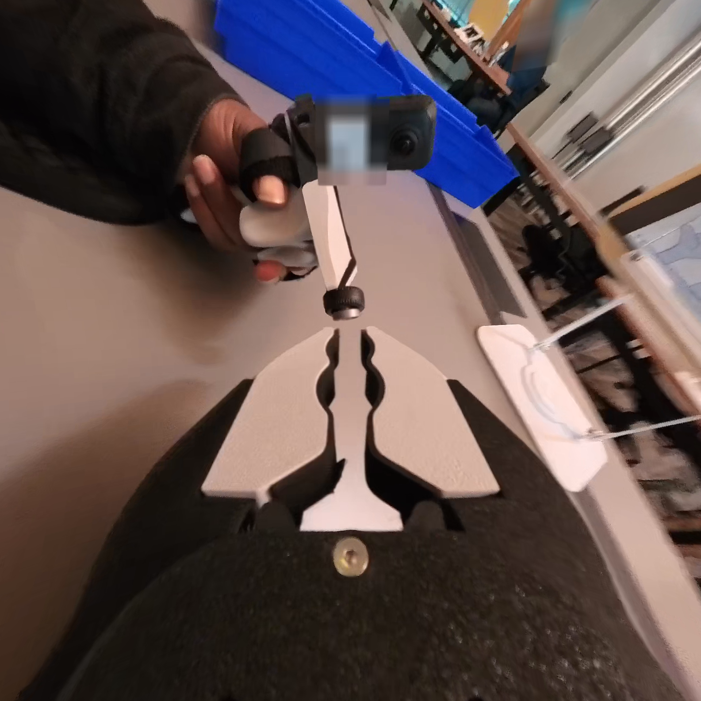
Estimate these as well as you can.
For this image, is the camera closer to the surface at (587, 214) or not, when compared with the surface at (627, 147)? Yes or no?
Yes
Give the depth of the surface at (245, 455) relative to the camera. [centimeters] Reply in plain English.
The camera is 7.1 cm from the surface at (245, 455).
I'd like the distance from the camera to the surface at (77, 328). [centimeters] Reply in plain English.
I'd estimate 17.0 cm.
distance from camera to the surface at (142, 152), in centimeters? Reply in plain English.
I'd say 20.4 cm.
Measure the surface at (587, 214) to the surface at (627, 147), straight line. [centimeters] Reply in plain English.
The distance is about 371.9 cm.
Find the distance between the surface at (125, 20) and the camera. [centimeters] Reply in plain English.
It's about 18.2 cm away.
